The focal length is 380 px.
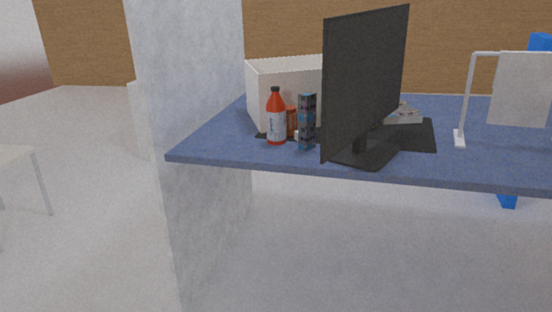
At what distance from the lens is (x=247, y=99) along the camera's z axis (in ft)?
5.400

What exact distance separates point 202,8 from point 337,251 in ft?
4.344

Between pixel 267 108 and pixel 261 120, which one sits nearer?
pixel 267 108

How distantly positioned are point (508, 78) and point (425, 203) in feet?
4.409

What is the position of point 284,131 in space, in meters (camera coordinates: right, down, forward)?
(0.029, -0.083, 1.313)

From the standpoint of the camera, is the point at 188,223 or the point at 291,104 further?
the point at 188,223

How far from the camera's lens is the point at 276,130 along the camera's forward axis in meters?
1.294

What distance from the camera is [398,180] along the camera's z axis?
1095 millimetres

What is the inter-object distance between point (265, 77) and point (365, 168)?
49.2 centimetres

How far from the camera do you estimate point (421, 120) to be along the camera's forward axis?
1478 mm

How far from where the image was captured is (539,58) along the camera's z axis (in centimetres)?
114.0

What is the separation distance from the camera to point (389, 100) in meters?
1.297

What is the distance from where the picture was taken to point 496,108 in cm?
122.6

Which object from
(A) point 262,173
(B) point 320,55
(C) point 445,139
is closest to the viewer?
(C) point 445,139

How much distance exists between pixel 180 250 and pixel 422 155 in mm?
961

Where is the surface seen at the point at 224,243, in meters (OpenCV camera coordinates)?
(-0.266, 0.447, 1.960)

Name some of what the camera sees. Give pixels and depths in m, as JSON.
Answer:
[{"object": "monitor", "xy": [361, 84], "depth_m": 1.074}, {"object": "box", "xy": [307, 120], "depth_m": 1.223}, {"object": "bottle", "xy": [276, 118], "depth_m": 1.278}]

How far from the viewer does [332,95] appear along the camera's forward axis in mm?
944
